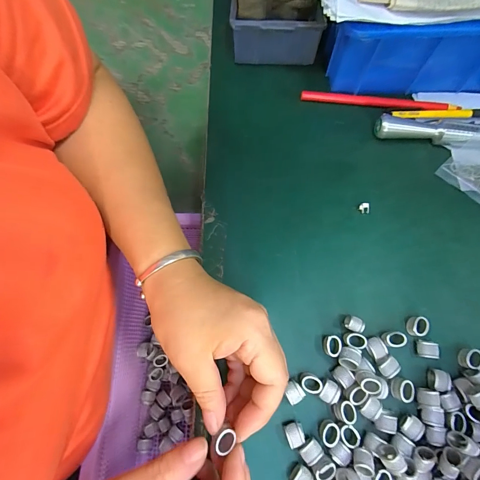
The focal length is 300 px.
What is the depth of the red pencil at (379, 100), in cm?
32.1
